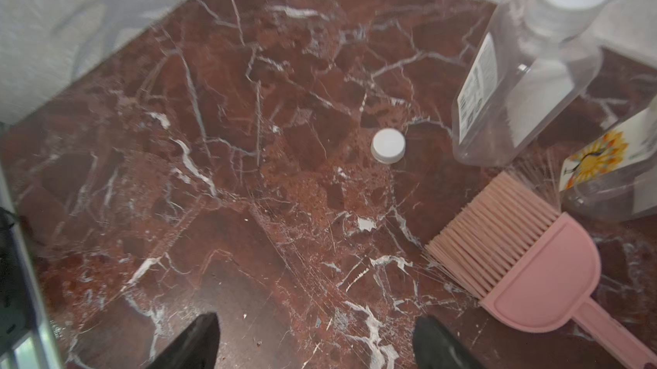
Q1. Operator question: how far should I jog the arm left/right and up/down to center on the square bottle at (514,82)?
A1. 6.0 inches to the right, 2.3 inches up.

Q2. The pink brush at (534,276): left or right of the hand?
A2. Right.

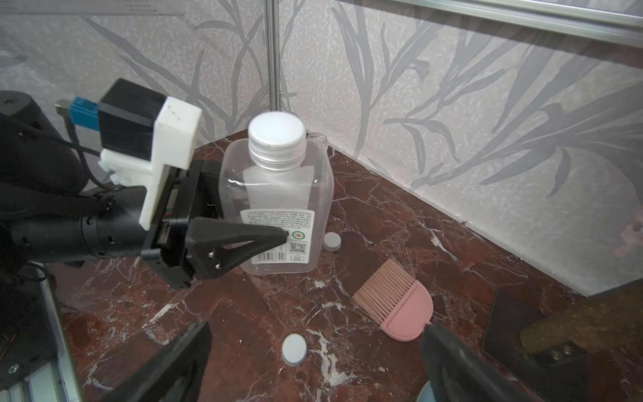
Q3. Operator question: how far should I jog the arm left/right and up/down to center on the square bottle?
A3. 1.1 inches to the left, 0.7 inches up.

